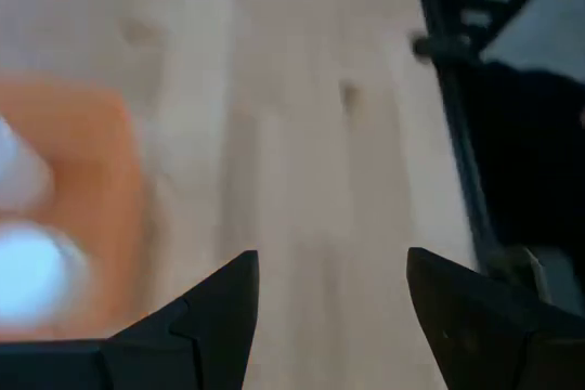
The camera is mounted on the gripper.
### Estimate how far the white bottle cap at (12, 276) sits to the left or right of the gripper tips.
With respect to the gripper tips, the lateral displacement of the white bottle cap at (12, 276) is 0.117 metres to the left.

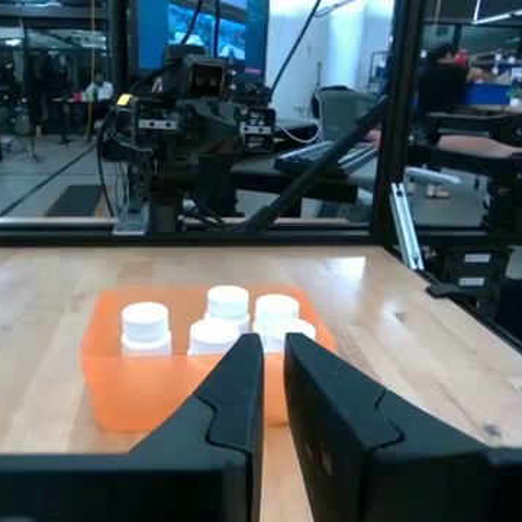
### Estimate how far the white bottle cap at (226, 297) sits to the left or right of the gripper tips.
With respect to the gripper tips, the lateral displacement of the white bottle cap at (226, 297) is 0.010 metres to the left.

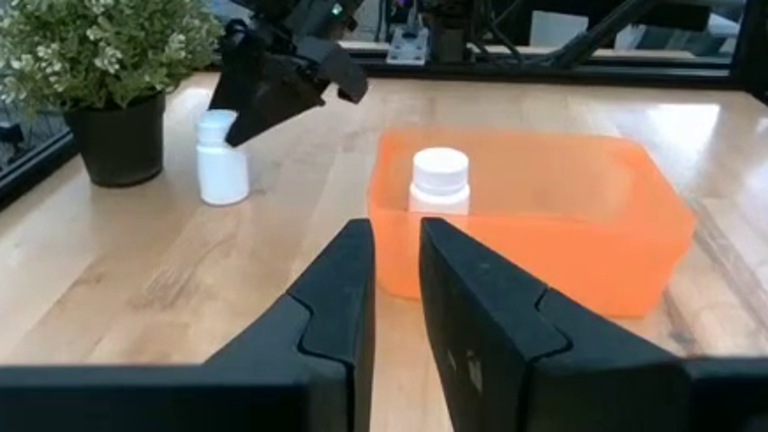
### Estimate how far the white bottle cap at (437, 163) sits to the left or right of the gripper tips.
With respect to the gripper tips, the lateral displacement of the white bottle cap at (437, 163) is 0.051 metres to the right.

